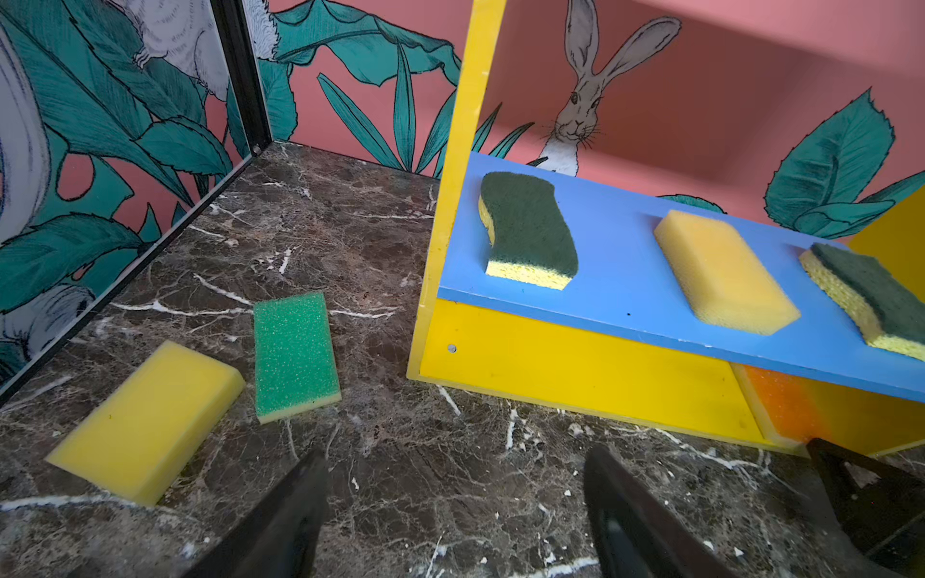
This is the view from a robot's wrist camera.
Is a right pan the correct fix for the yellow sponge @ 145,420 being off-centre?
Answer:
no
If a pointer landed on the bright green sponge @ 295,355 when it was meant for the yellow sponge @ 145,420, which direction would correct it, left or right?
Answer:
left
